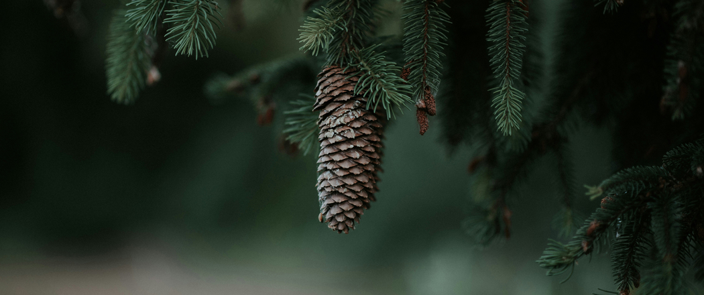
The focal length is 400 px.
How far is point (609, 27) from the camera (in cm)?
41.3
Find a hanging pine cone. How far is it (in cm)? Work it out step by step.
Position in the image: (346, 150)
Opposite edges: (341, 68), (347, 232)
Size in the image = sqrt((347 - 341)**2 + (232 - 68)**2) = 164 px
True size ~ 12.0 cm
Depth = focal length * true size / size in the image = 400 * 12.0 / 164 = 29.3 cm
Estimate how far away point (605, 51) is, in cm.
41.6
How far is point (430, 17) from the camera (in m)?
0.292
